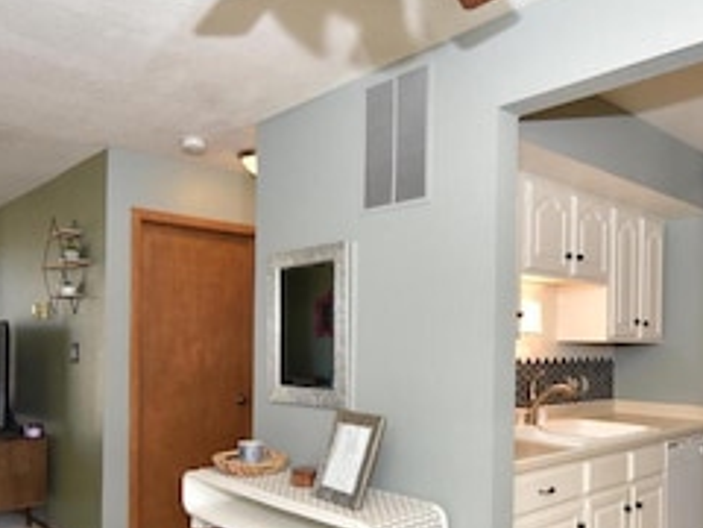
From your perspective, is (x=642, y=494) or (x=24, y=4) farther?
(x=642, y=494)

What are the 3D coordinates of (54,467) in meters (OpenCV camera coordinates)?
(-2.01, 1.41, 4.38)

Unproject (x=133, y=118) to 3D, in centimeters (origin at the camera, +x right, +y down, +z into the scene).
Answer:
(-108, -69, 339)

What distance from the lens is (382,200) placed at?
2.66m

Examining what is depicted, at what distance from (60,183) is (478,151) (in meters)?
3.35

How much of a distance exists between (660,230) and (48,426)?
422 centimetres

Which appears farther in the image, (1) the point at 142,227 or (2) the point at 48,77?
(1) the point at 142,227

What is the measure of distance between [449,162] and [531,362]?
1.60 metres

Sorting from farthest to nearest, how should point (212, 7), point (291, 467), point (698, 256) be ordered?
point (698, 256) → point (291, 467) → point (212, 7)

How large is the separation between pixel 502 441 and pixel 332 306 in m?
0.97

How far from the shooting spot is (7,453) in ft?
13.8

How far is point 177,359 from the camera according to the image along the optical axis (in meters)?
4.14

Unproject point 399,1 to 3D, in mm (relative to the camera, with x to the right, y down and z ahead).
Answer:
(158, -821, 2224)

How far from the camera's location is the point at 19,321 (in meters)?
5.17

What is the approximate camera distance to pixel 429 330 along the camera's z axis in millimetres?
2433

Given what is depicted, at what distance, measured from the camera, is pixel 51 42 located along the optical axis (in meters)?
2.58

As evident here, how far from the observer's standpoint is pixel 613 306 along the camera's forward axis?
11.4ft

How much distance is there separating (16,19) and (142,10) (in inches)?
18.5

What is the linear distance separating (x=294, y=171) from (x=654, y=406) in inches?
102

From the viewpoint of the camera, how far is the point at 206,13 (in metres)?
2.32

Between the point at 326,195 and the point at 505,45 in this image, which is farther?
the point at 326,195

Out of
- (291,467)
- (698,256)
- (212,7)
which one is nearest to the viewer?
(212,7)

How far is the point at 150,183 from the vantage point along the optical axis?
4.04 meters
